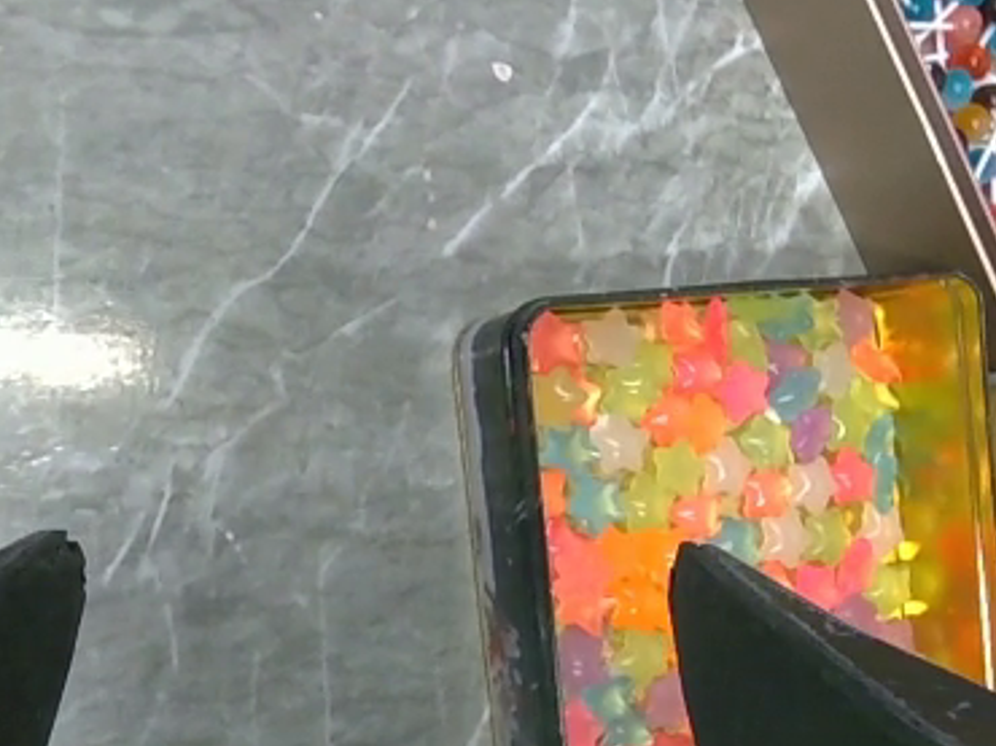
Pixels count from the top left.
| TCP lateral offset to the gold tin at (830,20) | right: 14 cm |
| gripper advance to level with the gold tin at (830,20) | 26 cm |
